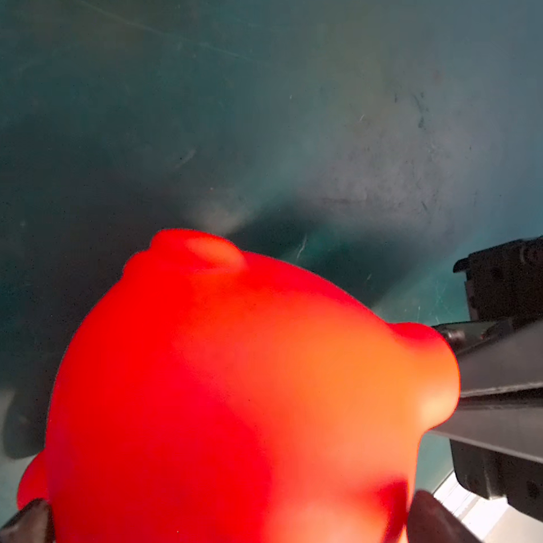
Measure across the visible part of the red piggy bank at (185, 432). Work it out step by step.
Real span ≈ 8.6 cm
Opposite edges: (54, 388), (407, 507)
Apparent span = √((407 − 54)² + (507 − 388)²) = 373 px
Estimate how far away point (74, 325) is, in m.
0.139
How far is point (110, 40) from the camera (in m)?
0.121
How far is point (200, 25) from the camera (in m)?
0.133
